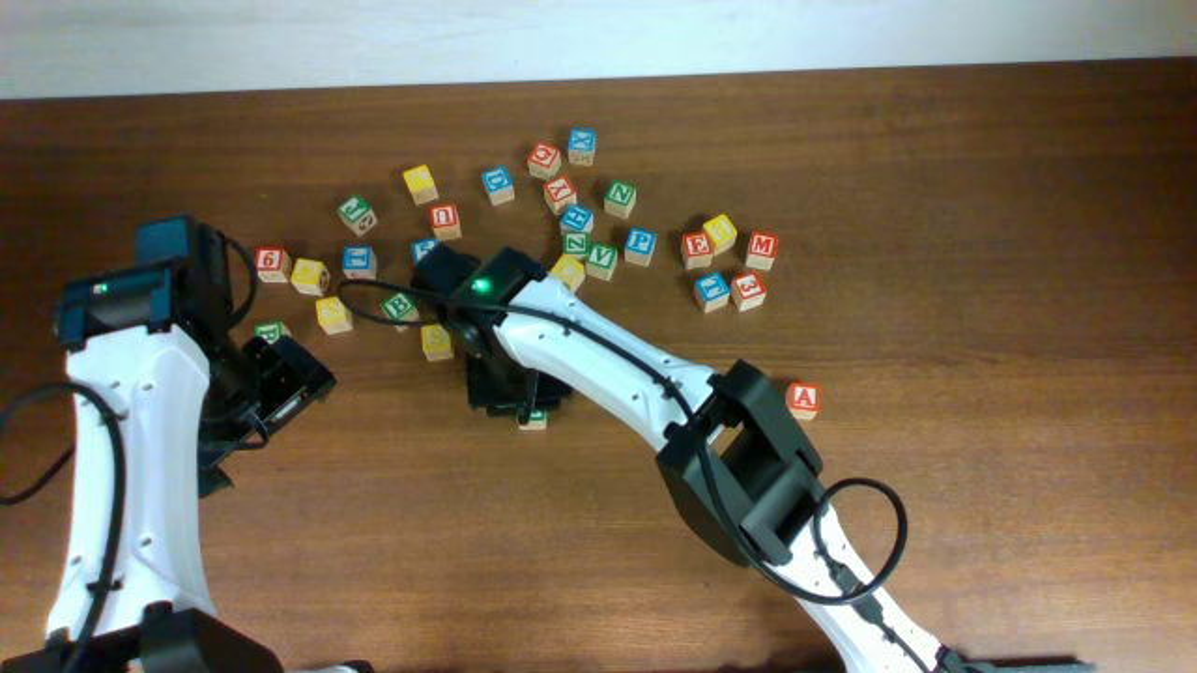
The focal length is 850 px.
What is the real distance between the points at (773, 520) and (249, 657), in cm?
33.2
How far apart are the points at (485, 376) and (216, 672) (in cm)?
44.6
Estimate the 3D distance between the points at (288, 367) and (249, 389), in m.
0.057
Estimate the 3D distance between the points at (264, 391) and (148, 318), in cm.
17.5
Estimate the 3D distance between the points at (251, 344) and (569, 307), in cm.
27.5
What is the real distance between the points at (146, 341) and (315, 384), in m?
0.222
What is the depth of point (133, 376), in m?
0.482
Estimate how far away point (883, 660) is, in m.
0.648
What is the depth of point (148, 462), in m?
0.454
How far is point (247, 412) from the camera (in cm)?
65.3
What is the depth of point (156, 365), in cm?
48.7
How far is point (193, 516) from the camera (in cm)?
47.7
